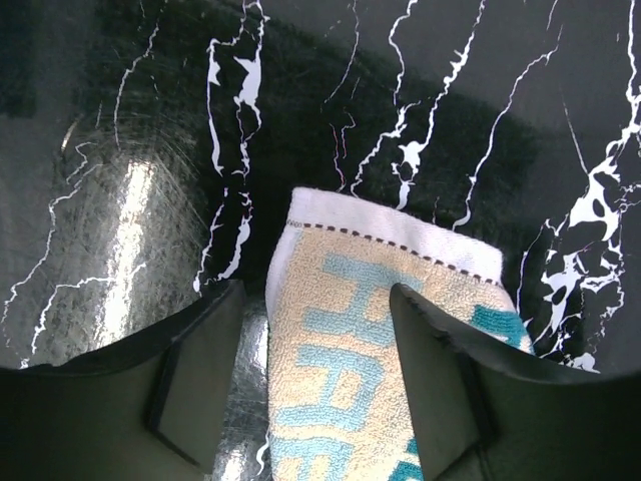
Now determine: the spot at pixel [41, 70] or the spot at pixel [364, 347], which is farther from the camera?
the spot at pixel [364, 347]
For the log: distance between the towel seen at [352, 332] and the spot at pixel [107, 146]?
4.3 in
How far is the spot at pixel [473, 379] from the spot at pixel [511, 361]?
0.5 in
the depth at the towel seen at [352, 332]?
6.1 in
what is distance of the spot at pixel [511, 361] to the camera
3.0 in
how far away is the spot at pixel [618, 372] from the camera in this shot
8.0 in
